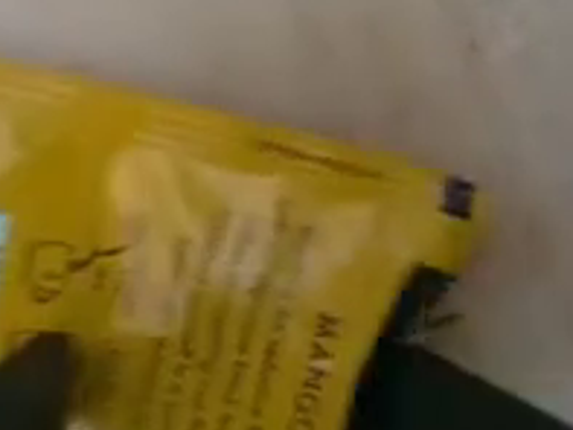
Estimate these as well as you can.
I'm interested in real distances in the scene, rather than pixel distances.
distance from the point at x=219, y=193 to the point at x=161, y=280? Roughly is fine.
They're about 1cm apart.
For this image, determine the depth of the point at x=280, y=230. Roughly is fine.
I'd say 10cm.
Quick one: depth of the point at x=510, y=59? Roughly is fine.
Estimated at 11cm.
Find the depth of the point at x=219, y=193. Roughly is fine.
Maybe 10cm.
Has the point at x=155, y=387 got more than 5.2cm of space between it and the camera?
yes
